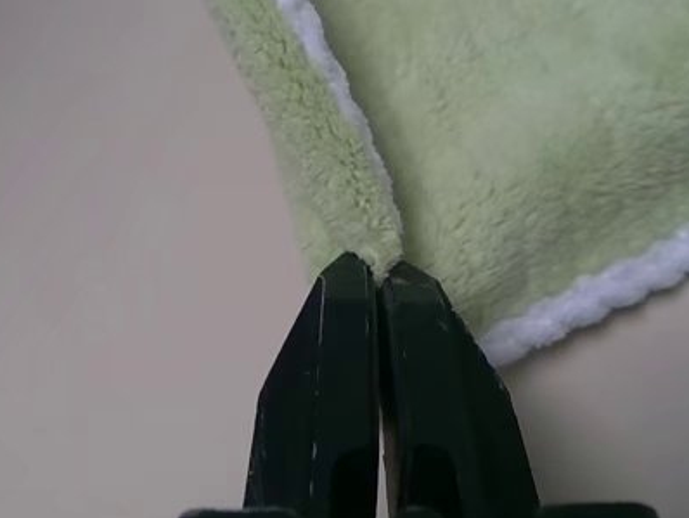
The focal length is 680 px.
The towel seen at (570, 32): less than 8 cm from camera? Reply YES or NO. NO
The spot at pixel (447, 139) is how far from the camera? As far as I can tell, the spot at pixel (447, 139) is 14.5 cm from the camera.
Taking depth into account, what's the distance between the spot at pixel (52, 279) and the spot at pixel (475, 401)? A string stretched from the spot at pixel (52, 279) to the spot at pixel (475, 401) would measure 11.7 cm.
How far off is the towel seen at (570, 32) from the spot at pixel (227, 101)? The 3D distance between the spot at pixel (227, 101) and the towel seen at (570, 32) comes to 8.3 cm.
is the camera less than 24 cm away from the spot at pixel (544, 12)
Reply YES or NO. YES
Looking at this photo, what's the depth of the spot at pixel (189, 184)? The camera is separated from the spot at pixel (189, 184) by 16.8 cm.
Estimate depth: the spot at pixel (475, 401). The estimated depth of the spot at pixel (475, 401) from the camera is 9.0 cm.
Estimate how far the spot at pixel (189, 184) lies from the spot at pixel (423, 14) in the physical scene. The spot at pixel (423, 14) and the spot at pixel (189, 184) are 6.9 cm apart.
